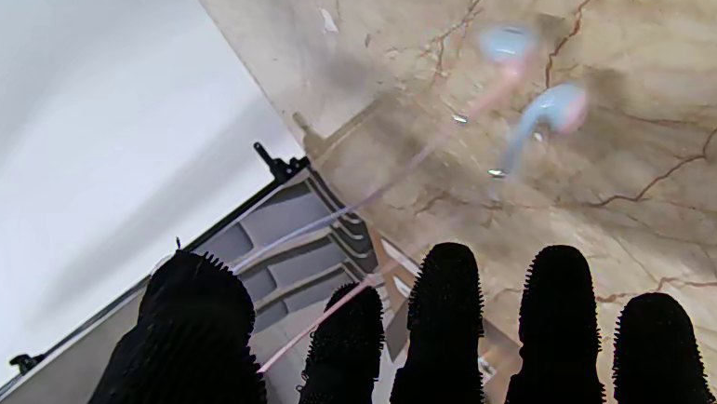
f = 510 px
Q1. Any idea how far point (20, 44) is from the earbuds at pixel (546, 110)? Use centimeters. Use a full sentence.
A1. The distance from point (20, 44) to the earbuds at pixel (546, 110) is 148.7 centimetres.

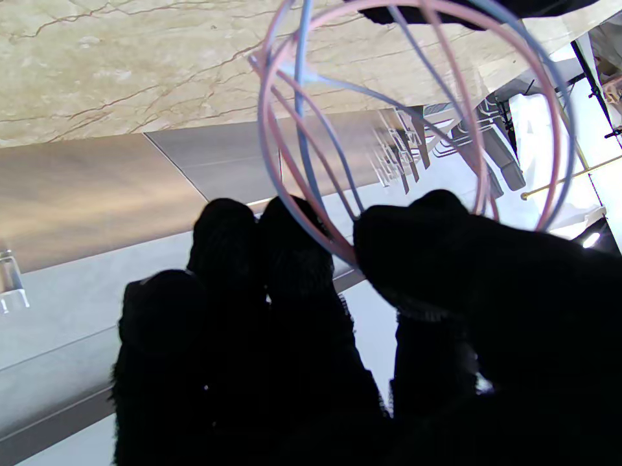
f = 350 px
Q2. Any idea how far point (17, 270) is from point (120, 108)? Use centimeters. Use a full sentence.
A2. The distance from point (17, 270) to point (120, 108) is 20.4 centimetres.

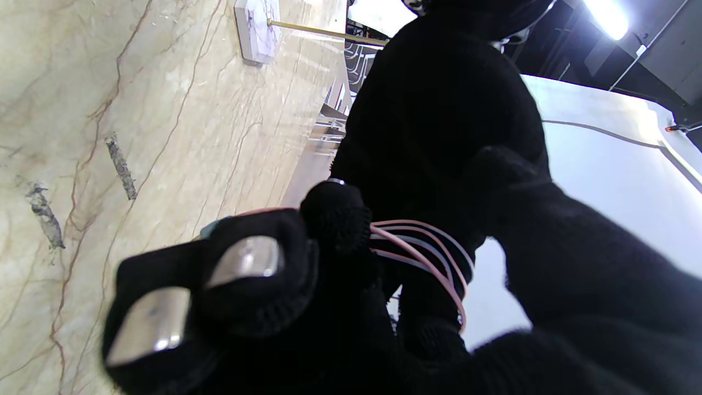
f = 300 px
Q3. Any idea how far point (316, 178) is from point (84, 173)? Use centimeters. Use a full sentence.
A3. The distance from point (316, 178) to point (84, 173) is 53.9 centimetres.

